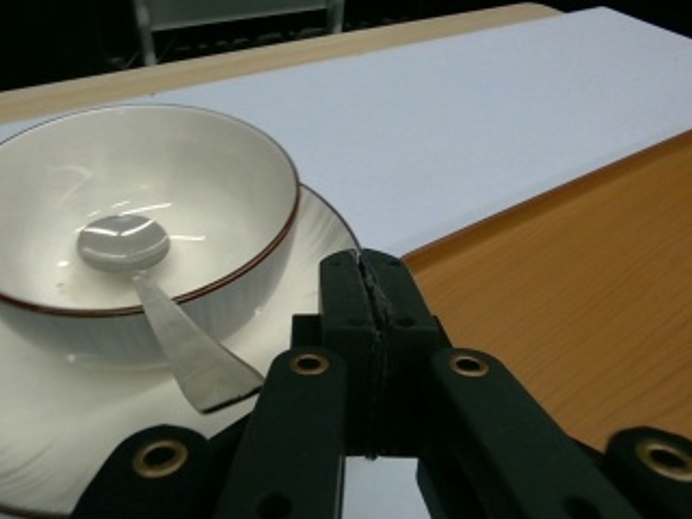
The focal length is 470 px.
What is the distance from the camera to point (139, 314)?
4.92 inches

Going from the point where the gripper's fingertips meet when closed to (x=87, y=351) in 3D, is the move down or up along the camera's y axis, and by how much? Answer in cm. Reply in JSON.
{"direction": "down", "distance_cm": 2.0}

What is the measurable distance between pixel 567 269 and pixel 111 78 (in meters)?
0.39

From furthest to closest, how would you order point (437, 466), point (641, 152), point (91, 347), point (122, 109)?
point (641, 152), point (122, 109), point (91, 347), point (437, 466)

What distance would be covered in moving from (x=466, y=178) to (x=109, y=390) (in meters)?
0.25

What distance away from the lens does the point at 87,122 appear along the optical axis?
185mm

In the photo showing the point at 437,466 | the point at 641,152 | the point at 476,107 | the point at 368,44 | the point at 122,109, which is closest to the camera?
the point at 437,466

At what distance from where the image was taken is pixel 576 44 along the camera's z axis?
54.5 centimetres

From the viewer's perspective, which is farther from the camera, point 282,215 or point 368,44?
point 368,44

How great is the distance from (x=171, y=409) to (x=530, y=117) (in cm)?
36.4

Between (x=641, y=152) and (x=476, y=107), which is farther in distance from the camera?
(x=476, y=107)

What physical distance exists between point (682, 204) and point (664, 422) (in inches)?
7.32

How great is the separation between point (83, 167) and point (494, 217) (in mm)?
213

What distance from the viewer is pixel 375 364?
0.269 ft

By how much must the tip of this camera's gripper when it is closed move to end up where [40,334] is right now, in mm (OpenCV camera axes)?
(-91, 14, 16)

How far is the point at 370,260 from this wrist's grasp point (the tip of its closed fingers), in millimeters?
9

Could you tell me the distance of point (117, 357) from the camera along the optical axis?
139 mm

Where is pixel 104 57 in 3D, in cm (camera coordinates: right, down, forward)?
(-66.4, -55.6, 124.6)

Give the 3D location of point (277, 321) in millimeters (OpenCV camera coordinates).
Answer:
(-30, 27, 205)

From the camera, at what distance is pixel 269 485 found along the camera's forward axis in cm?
5.0

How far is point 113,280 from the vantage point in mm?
187

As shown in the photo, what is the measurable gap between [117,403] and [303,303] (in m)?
0.09

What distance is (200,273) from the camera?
203 mm

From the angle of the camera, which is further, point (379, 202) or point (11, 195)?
point (379, 202)

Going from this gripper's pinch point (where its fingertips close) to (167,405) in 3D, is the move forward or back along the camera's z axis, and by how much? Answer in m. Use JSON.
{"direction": "forward", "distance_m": 0.059}

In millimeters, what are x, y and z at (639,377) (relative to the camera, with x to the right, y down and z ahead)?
(131, 53, 217)

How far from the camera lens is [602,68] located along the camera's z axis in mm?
502
